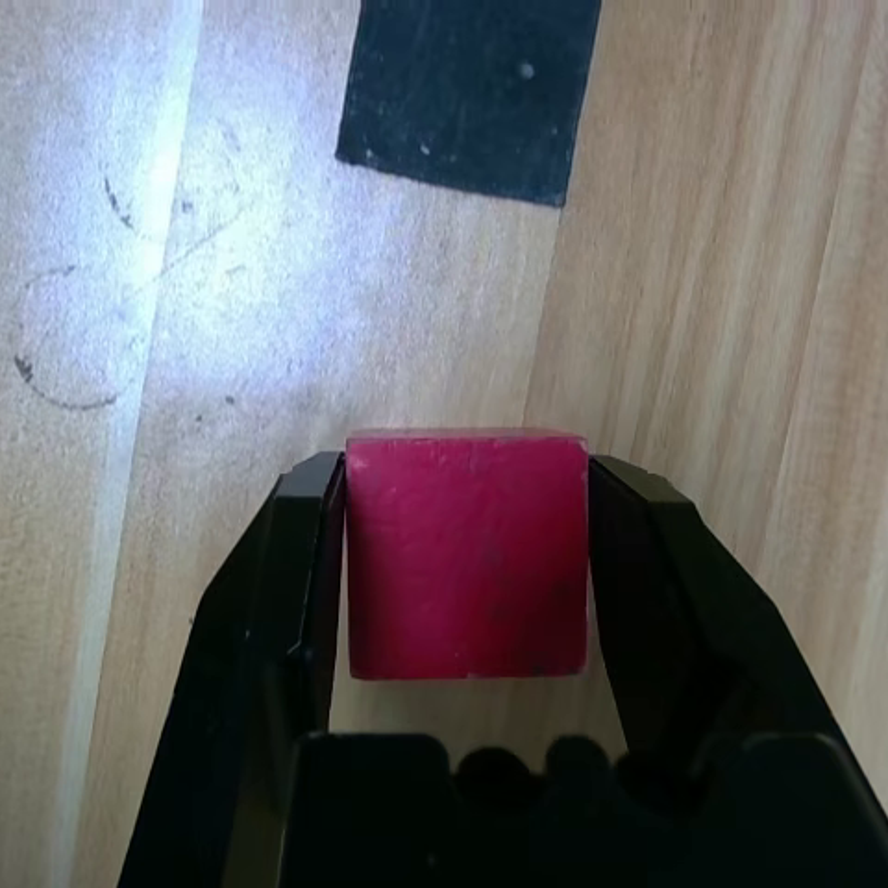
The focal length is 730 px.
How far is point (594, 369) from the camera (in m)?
0.156
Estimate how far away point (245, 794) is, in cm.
6.7
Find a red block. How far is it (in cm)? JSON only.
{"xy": [467, 522], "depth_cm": 12.3}
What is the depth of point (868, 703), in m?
0.156
